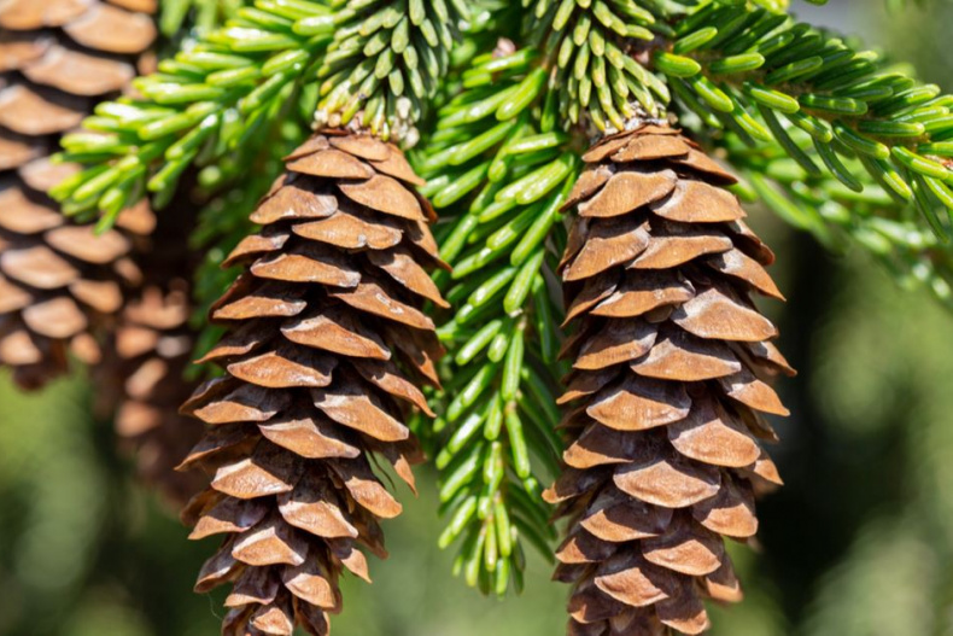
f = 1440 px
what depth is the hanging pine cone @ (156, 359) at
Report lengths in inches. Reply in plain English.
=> It's 9 inches away.
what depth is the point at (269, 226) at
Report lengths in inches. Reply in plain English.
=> It's 7 inches away.
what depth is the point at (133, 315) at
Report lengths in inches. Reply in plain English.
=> It's 9 inches away.
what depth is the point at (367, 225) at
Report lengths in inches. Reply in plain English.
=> It's 7 inches away.
